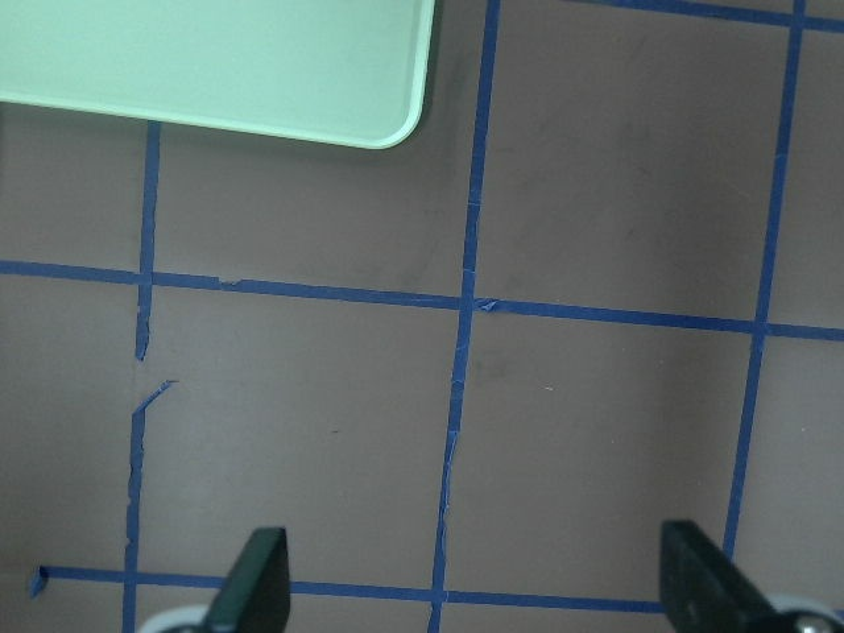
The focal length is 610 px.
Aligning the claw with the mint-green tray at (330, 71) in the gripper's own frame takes 8 centimeters left and 21 centimeters up.
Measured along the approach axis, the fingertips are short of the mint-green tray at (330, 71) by 31 centimeters.
